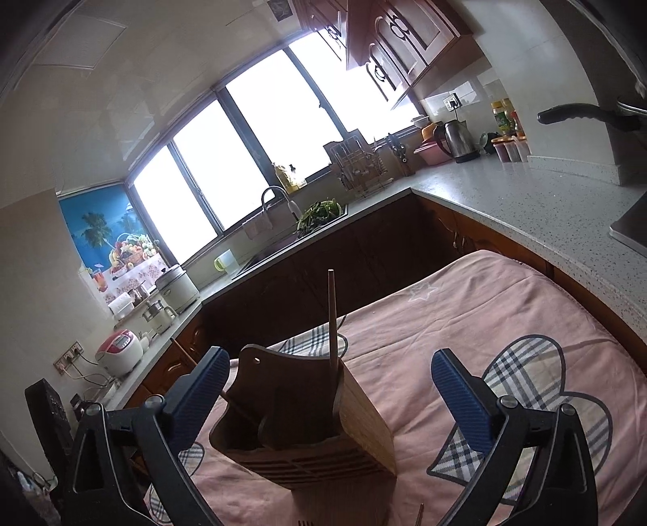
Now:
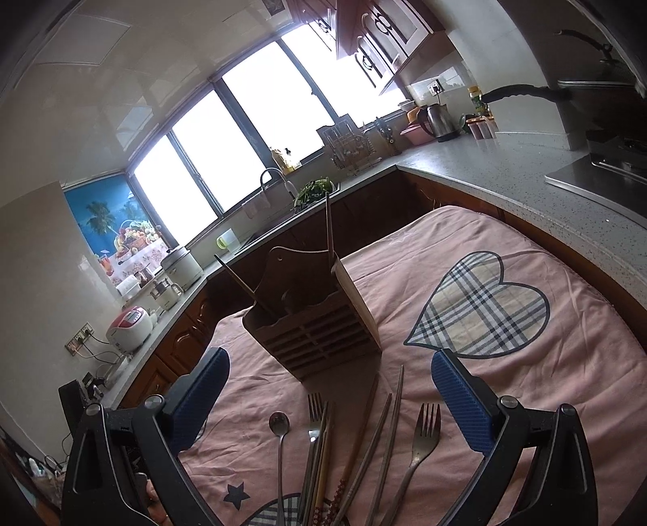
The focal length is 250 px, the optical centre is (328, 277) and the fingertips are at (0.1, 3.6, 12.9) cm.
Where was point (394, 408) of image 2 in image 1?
out of view
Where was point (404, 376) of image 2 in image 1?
[422, 518]
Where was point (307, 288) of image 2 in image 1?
[299, 398]
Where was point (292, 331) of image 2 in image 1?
[277, 462]
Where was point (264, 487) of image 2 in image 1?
out of view
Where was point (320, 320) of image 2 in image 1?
[314, 459]
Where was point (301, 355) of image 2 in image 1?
[289, 477]
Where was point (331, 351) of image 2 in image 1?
[330, 477]
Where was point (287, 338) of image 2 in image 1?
[270, 465]
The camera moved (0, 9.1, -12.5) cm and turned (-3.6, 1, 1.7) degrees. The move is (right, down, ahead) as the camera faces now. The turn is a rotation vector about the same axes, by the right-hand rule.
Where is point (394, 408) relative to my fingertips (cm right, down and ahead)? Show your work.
In image 1: out of view, so can't triangulate
Depth: about 24.4 cm
Right of the camera: about 7.2 cm
Down from the camera: about 14.5 cm
Offset = (right, down, depth) - fingertips = (7.2, 14.5, 24.4) - (0.1, 3.6, 12.9) = (7.1, 10.9, 11.5) cm
If I closed now, would that point be between the fingertips? no
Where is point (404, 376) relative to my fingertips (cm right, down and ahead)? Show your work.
In image 1: (422, 518)
Lens distortion: too large to triangulate
Depth: about 27.2 cm
Right of the camera: about 9.0 cm
Down from the camera: about 11.8 cm
Offset = (right, down, depth) - fingertips = (9.0, 11.8, 27.2) - (0.1, 3.6, 12.9) = (8.9, 8.2, 14.3) cm
If I closed now, would that point be between the fingertips? no
